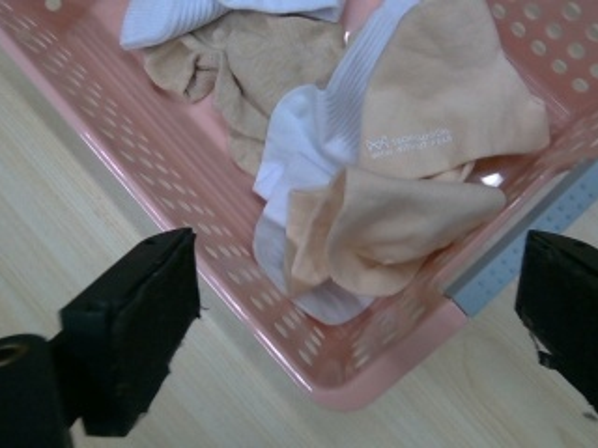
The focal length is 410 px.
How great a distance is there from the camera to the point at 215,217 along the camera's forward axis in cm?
23.3

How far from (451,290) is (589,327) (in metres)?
0.091

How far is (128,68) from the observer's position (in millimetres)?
268

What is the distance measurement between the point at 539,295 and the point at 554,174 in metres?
0.115

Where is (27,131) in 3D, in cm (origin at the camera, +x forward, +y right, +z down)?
(27.8, -18.0, -6.2)

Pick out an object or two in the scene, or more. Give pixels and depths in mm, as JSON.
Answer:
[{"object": "grey label", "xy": [569, 200], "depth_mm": 149}, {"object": "folded beige sock", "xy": [393, 228], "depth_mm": 184}]

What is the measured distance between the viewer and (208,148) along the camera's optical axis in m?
0.256

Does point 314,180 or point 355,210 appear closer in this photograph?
point 355,210

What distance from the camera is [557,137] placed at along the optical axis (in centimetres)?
21.8

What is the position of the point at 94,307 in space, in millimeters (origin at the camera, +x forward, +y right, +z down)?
(64, -31, 13)

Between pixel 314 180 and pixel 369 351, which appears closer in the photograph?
pixel 369 351

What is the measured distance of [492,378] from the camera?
224 millimetres

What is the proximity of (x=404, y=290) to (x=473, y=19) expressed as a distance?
5.47 inches

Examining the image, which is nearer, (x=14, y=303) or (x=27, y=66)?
(x=27, y=66)

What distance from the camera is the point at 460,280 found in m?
0.159

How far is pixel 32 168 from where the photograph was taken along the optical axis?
0.275m

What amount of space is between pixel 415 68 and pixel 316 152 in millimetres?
67

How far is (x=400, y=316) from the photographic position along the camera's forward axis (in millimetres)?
180
